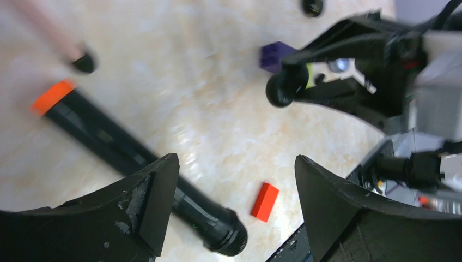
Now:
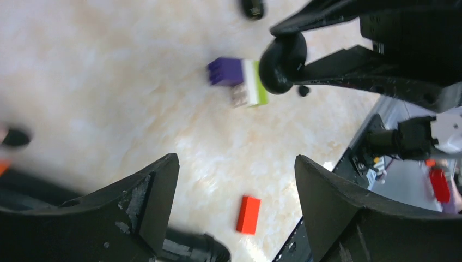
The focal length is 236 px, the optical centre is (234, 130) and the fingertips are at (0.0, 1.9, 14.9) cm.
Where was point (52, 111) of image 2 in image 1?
[119, 46]
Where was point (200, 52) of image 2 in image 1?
[259, 32]
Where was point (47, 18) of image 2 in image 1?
out of view
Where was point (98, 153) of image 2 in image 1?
[150, 102]
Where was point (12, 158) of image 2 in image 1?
[77, 82]
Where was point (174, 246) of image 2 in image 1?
[203, 212]
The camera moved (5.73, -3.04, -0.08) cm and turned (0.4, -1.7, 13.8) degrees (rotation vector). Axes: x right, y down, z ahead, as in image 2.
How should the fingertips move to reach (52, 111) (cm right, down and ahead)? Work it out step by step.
Match in image 1: (119, 46)
Lens distortion: small
With the camera's turn undone = (119, 46) rotated by (-0.4, 1.7, -13.8) degrees = (112, 78)
Shift in x = 112 - 52 = 60 px
Pixels from centre = 112 - 234 = -122 px
Depth = (focal length * move right - pixels from centre * move ahead) / shift = (236 * 5.73 - (-122) * (-0.08)) / 60 = (1352.28 - 9.76) / 60 = 1342.52 / 60 = 22.4 cm
Right of the camera ~ -17.6 cm
Down from the camera ~ -1.9 cm
Offset = (right, down, depth) - fingertips = (-17.6, -1.9, 22.4) - (0.0, 1.9, 14.9) = (-17.6, -3.8, 7.5) cm
If I closed now, would that point be between the fingertips? no
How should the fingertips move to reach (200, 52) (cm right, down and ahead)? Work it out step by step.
Match in image 1: (259, 32)
Lens distortion: small
With the camera's turn undone = (259, 32) rotated by (-0.4, 1.7, -13.8) degrees = (242, 30)
Shift in x = 242 - 200 = 42 px
Pixels from centre = 242 - 234 = 8 px
Depth = (focal length * move right - pixels from centre * move ahead) / shift = (236 * 5.73 - 8 * (-0.08)) / 42 = (1352.28 - (-0.64)) / 42 = 1352.92 / 42 = 32.2 cm
Right of the camera = (x - centre x) * depth / focal length = (200 - 234) * 32.2 / 236 = -4.6 cm
Down from the camera = (y - centre y) * depth / focal length = (52 - 130) * 32.2 / 236 = -10.6 cm
Offset = (right, down, depth) - fingertips = (-4.6, -10.6, 32.2) - (0.0, 1.9, 14.9) = (-4.6, -12.5, 17.3) cm
If I closed now, would that point be between the fingertips? no
